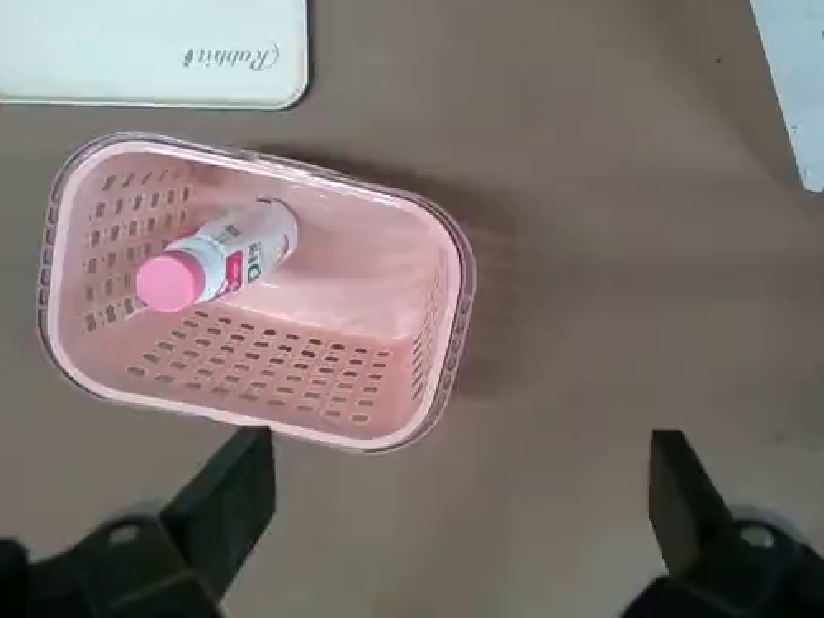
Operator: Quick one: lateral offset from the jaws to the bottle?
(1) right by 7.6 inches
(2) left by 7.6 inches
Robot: 2
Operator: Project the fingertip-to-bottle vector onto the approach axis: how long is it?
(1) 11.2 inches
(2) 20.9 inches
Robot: 1
